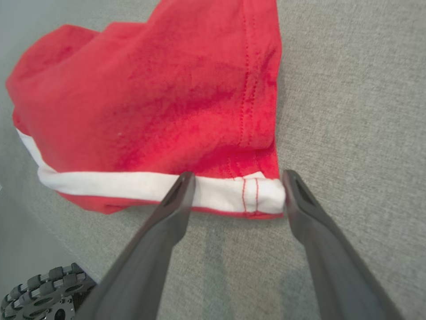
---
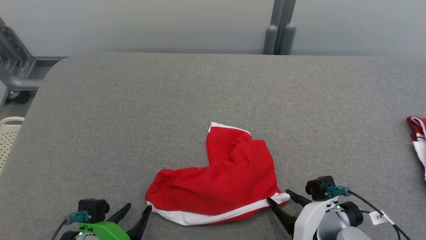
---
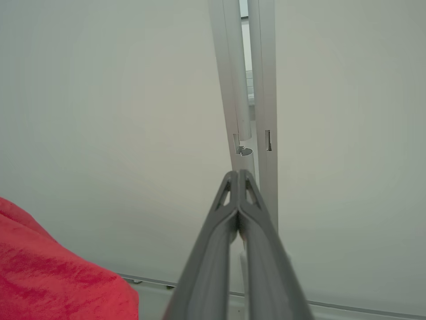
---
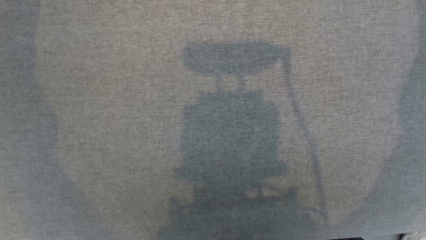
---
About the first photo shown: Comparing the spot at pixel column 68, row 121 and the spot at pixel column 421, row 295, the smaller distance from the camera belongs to the spot at pixel column 421, row 295.
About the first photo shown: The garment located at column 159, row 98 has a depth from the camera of 10.5cm.
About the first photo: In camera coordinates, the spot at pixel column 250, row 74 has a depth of 10.7cm.
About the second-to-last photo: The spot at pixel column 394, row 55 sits 23.6cm from the camera.
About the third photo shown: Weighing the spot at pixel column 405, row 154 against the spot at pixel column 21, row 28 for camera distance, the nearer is the spot at pixel column 405, row 154.
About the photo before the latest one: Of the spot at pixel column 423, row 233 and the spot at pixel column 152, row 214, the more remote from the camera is the spot at pixel column 152, row 214.
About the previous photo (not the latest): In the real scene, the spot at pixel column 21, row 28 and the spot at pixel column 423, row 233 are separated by 74.1cm, point to point.
